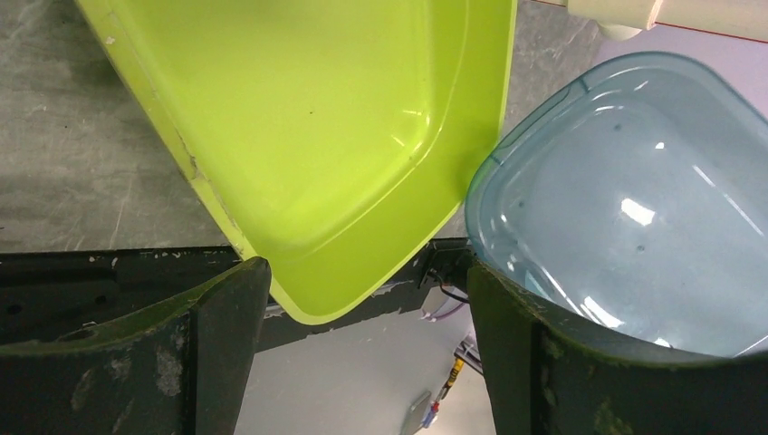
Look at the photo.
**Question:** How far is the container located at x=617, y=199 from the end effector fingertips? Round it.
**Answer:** 29 cm

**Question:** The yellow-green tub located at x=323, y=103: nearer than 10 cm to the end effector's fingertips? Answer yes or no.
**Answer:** no

